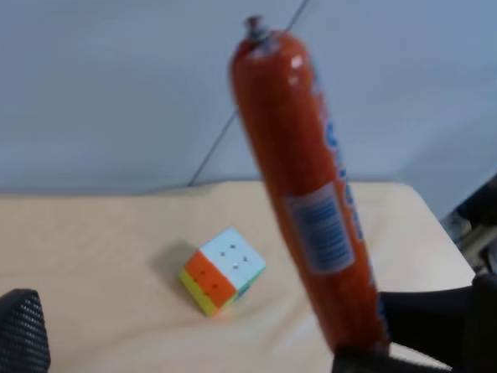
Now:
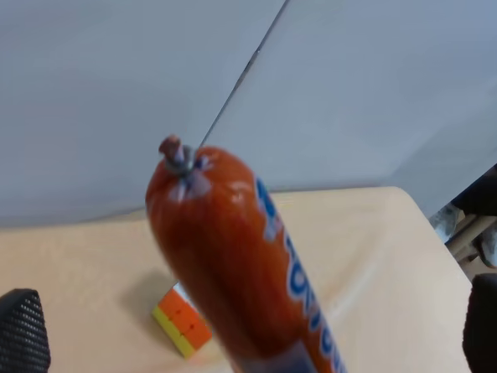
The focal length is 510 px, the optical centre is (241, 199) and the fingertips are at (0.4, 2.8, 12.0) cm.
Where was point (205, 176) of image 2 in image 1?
[275, 42]
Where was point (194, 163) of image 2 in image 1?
[268, 35]
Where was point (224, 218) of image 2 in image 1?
[286, 70]
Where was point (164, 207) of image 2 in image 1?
[245, 68]
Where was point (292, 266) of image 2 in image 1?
[328, 124]
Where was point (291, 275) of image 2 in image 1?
[326, 130]
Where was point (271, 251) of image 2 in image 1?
[315, 102]
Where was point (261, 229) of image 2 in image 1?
[310, 84]
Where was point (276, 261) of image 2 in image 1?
[318, 112]
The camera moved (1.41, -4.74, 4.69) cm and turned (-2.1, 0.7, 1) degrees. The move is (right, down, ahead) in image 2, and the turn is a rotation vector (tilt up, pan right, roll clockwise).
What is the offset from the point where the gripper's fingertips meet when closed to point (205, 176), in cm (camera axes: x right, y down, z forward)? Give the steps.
Match in image 1: (275, 42)
Lens distortion: small
With the camera's turn undone = (275, 42) rotated by (2.1, -0.7, -1) degrees = (266, 21)
Shift in y = 21 - 176 = -155 px
Pixels from centre = 21 - 199 = -178 px
Depth = (focal length × move down - pixels from centre × move ahead) / shift = (510 × (-4.74) - (-178) × 4.69) / (-155) = (-2417.4 - (-834.82)) / (-155) = -1582.58 / (-155) = 10.2 cm
Right of the camera = (x - centre x) × depth / focal length = (205 - 241) × 10.2 / 510 = -0.7 cm
Down from the camera = (y - centre y) × depth / focal length = (176 - 199) × 10.2 / 510 = -0.5 cm
Offset = (right, down, depth) - fingertips = (-0.7, -0.5, 10.2) - (0.4, 2.8, 12.0) = (-1.1, -3.3, -1.8) cm
Would closing now pinch that exact spot? no
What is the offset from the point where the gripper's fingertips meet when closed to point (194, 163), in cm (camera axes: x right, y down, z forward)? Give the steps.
Match in image 1: (268, 35)
Lens distortion: small
With the camera's turn undone = (268, 35) rotated by (2.1, -0.7, -1) degrees = (259, 14)
Shift in y = 14 - 163 = -149 px
Pixels from centre = 14 - 199 = -185 px
Depth = (focal length × move down - pixels from centre × move ahead) / shift = (510 × (-4.74) - (-185) × 4.69) / (-149) = (-2417.4 - (-867.65)) / (-149) = -1549.75 / (-149) = 10.4 cm
Right of the camera = (x - centre x) × depth / focal length = (194 - 241) × 10.4 / 510 = -1.0 cm
Down from the camera = (y - centre y) × depth / focal length = (163 - 199) × 10.4 / 510 = -0.7 cm
Offset = (right, down, depth) - fingertips = (-1.0, -0.7, 10.4) - (0.4, 2.8, 12.0) = (-1.4, -3.5, -1.6) cm
Would closing now pinch that exact spot? no
